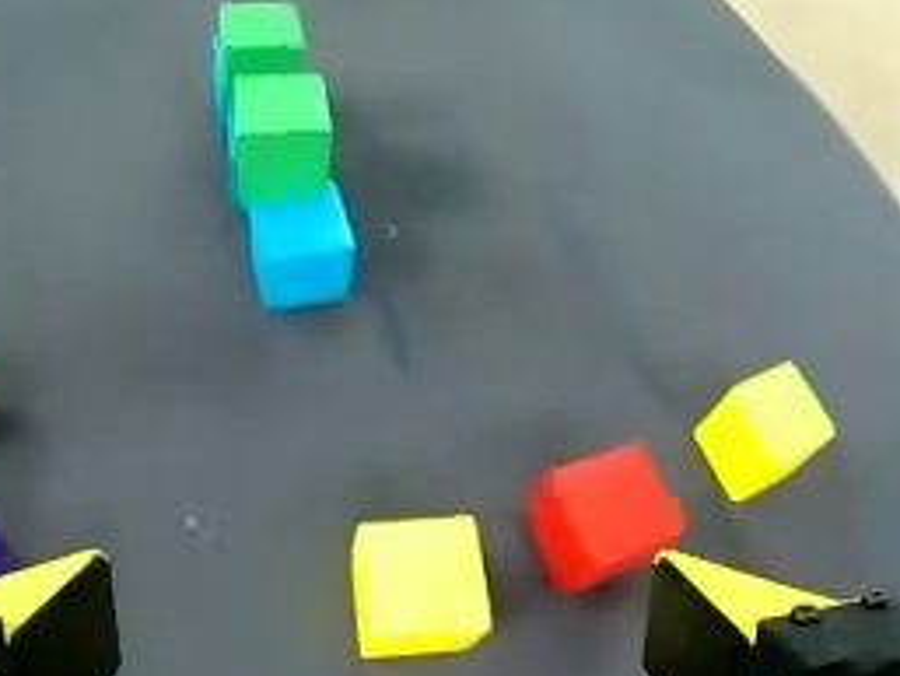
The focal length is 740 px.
Q1. What does the yellow cube at (x=421, y=572) measure across?
A1. Approximately 0.033 metres.

Q2. How distant is the yellow cube at (x=421, y=572) from the red cube at (x=607, y=513)?
A2. Approximately 0.053 metres.

